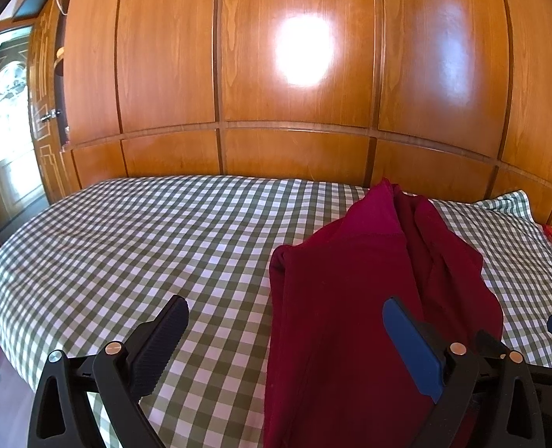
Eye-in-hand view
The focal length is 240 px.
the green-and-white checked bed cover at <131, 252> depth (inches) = 14.7
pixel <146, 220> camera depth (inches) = 18.5
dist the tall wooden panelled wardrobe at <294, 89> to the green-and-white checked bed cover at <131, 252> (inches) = 18.6
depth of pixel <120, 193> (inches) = 22.7
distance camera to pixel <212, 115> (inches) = 21.7
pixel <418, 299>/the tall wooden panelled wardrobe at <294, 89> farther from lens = tall wooden panelled wardrobe at <294, 89>
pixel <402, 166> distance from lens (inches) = 19.7
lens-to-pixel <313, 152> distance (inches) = 21.3
